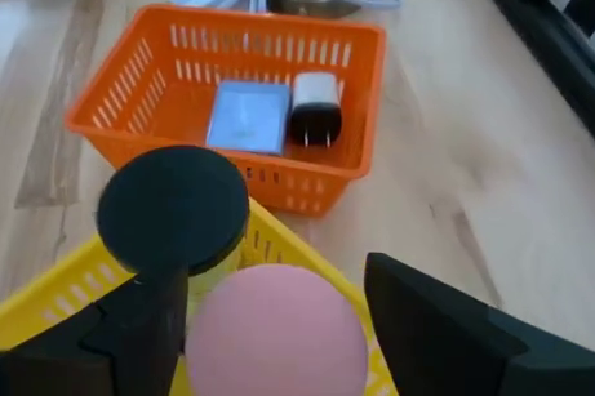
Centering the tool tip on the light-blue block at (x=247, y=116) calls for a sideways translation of 0.006 metres left.
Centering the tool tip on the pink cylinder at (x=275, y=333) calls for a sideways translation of 0.004 metres left.
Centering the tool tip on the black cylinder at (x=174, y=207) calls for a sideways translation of 0.030 metres left.
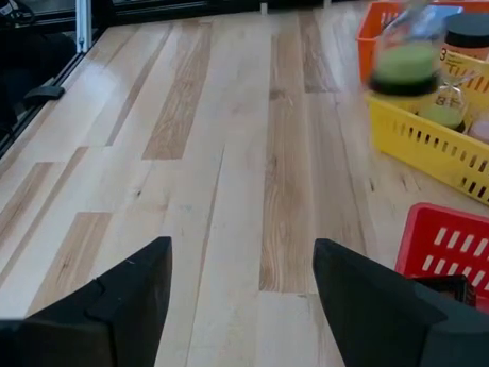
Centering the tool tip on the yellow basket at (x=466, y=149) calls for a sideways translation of 0.175 metres right.
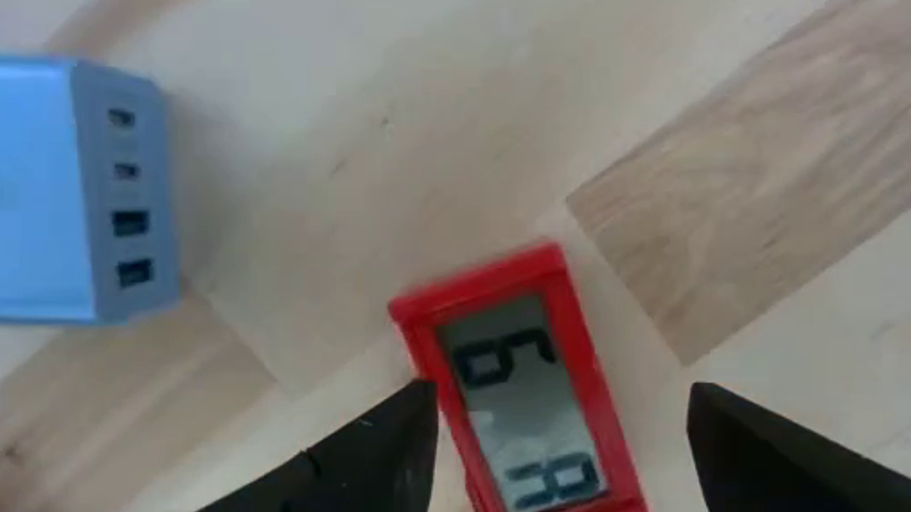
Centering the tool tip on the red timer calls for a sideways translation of 0.007 metres left.
